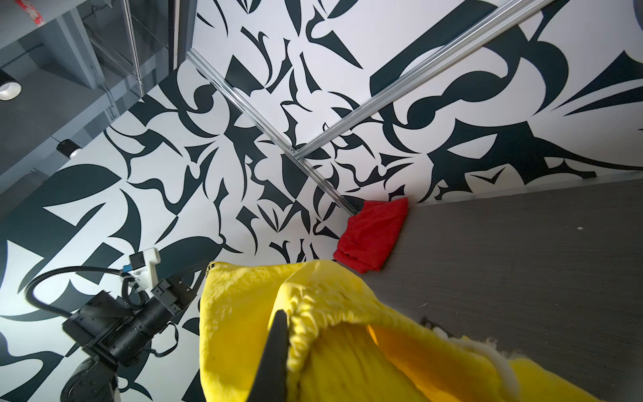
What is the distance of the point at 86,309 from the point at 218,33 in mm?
741

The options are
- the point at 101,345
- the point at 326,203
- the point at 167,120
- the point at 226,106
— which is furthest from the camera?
the point at 326,203

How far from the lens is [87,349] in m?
0.375

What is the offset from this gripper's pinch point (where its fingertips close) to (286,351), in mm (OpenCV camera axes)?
(-6, -3, -18)

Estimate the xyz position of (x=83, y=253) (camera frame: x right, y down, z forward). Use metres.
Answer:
(-0.627, 0.132, 0.630)

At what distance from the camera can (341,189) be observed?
106.5 cm

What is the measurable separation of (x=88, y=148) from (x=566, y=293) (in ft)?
3.926

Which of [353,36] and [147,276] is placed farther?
[353,36]

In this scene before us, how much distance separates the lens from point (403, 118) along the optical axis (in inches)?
24.67

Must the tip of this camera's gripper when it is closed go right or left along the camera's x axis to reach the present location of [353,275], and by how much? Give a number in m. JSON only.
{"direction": "right", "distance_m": 0.023}

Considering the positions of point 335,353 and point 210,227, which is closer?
point 335,353

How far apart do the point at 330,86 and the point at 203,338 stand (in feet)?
2.184

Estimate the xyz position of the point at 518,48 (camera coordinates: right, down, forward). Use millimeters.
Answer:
(379, -261, 406)

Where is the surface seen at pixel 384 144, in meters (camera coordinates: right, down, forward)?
(0.248, -0.178, 0.729)

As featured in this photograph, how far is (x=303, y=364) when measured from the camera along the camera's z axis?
7.1 cm

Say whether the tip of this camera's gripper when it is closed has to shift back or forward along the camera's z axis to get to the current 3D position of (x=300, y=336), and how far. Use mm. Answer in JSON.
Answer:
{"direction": "back", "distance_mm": 18}

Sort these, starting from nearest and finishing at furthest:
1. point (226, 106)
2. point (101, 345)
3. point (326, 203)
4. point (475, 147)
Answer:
point (101, 345)
point (475, 147)
point (226, 106)
point (326, 203)

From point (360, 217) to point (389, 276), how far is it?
0.275m

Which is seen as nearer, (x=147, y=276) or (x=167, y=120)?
(x=147, y=276)

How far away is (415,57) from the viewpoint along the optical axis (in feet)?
1.611

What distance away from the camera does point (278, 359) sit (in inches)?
2.73

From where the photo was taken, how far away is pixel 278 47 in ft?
2.072

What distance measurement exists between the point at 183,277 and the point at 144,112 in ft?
1.894

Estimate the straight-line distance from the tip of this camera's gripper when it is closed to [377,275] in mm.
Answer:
757

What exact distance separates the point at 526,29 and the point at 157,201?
0.969 m

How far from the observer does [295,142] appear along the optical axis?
954 millimetres

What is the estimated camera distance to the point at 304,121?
82.5 centimetres
